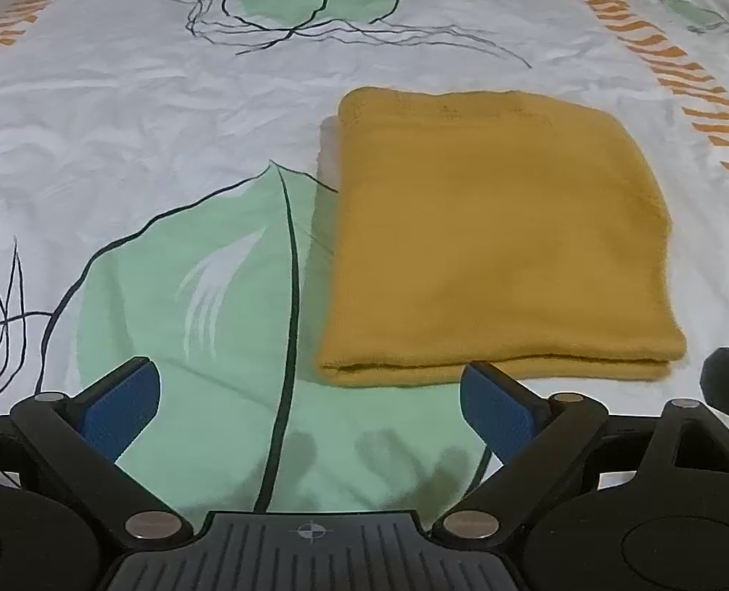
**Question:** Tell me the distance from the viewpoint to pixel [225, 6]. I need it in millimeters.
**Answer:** Its depth is about 579 mm.

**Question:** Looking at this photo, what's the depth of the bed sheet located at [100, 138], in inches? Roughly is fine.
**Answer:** About 15 in.

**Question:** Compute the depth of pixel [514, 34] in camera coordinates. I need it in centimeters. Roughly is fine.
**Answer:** 53 cm, roughly.

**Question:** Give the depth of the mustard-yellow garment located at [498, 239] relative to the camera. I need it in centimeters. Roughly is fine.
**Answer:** 28 cm or so.

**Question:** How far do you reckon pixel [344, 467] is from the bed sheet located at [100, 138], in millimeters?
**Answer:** Roughly 315 mm in a straight line.

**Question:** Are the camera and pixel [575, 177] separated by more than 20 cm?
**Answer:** yes

